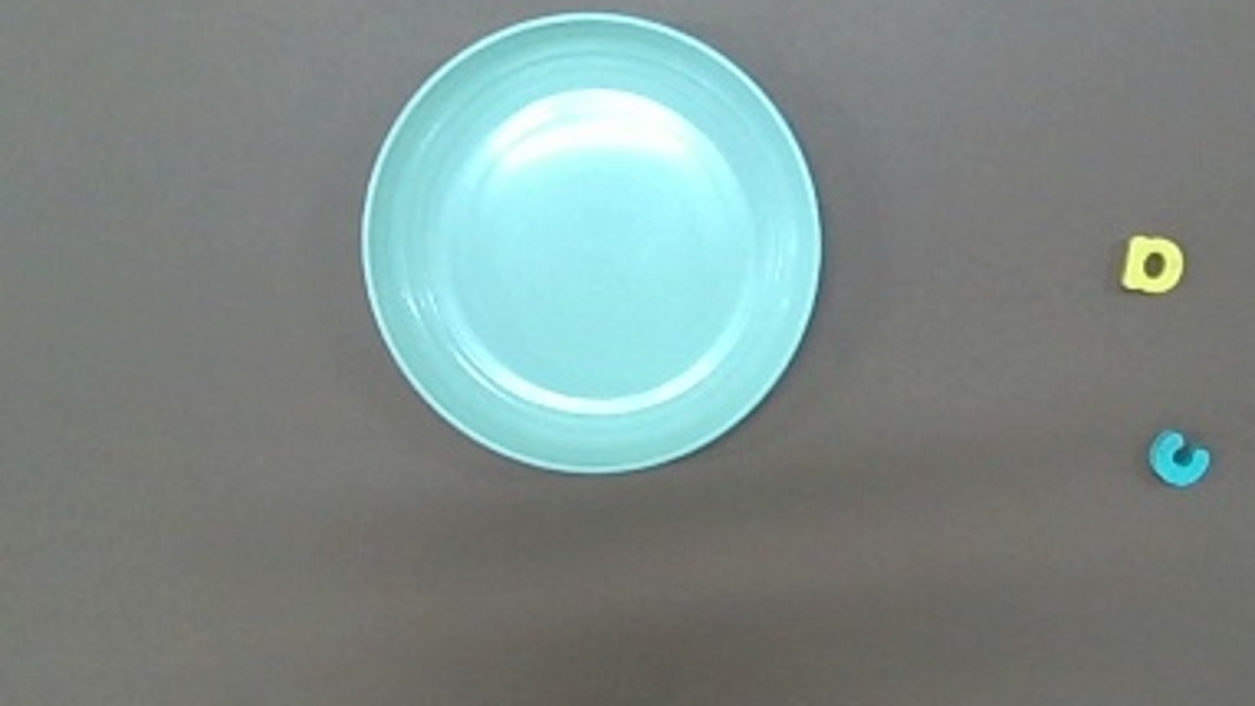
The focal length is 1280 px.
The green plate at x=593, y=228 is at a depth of 56.9 cm.
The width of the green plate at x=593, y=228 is 19.6 cm.
